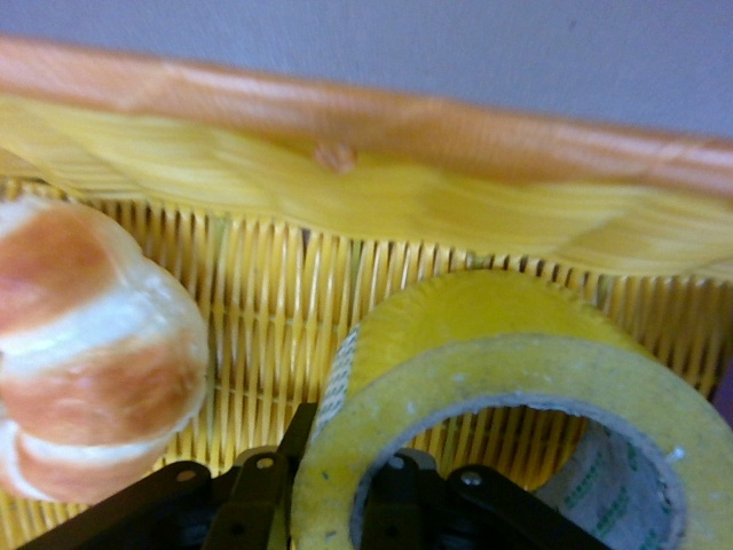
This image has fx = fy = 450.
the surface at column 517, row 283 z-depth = 5.3 in
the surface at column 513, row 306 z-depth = 4.5 in
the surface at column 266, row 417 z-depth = 6.6 in
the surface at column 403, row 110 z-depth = 3.1 in
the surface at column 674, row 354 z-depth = 6.0 in
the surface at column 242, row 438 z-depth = 6.7 in
